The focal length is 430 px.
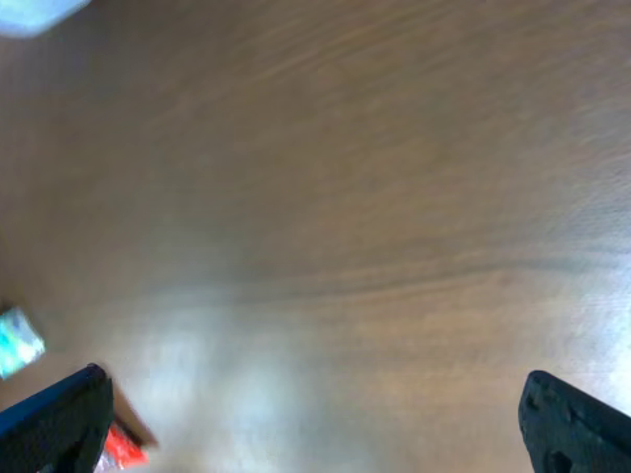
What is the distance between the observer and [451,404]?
1.093ft

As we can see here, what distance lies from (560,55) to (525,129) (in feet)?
0.137

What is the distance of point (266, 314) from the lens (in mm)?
365

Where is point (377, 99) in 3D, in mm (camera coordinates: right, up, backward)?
(40, 88, -273)

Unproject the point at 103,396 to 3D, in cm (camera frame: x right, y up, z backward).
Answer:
(-4.6, -3.5, -9.2)

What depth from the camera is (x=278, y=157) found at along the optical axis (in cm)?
31.0

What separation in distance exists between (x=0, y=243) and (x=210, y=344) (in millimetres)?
266

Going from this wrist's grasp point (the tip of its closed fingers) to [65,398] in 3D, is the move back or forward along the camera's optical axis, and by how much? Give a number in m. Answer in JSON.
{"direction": "back", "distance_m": 0.017}

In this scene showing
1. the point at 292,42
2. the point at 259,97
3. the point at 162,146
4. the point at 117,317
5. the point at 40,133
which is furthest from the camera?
the point at 117,317

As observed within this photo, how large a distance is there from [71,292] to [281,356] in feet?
0.787

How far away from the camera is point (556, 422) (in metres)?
0.081

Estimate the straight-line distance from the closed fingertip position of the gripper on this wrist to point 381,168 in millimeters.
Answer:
213

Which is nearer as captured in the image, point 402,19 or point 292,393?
point 402,19

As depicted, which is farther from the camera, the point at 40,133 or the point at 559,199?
the point at 40,133

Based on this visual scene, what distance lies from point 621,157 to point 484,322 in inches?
5.26

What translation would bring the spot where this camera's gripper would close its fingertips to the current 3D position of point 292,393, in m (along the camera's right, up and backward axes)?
(-0.020, -0.108, -0.292)

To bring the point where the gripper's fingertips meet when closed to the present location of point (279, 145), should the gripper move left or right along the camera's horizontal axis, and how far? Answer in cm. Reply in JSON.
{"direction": "left", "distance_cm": 2.5}

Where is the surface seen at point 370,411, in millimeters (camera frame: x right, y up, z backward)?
(47, -150, -364)

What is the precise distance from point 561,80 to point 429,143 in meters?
0.079

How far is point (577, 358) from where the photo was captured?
0.287 m

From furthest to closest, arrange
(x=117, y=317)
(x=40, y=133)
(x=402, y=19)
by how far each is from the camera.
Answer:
(x=117, y=317)
(x=40, y=133)
(x=402, y=19)

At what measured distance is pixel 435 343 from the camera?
320 mm

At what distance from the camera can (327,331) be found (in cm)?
35.0

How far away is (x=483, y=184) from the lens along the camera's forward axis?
0.882ft

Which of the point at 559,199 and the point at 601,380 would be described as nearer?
the point at 559,199

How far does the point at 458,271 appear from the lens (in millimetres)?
294

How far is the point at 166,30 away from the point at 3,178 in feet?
0.817
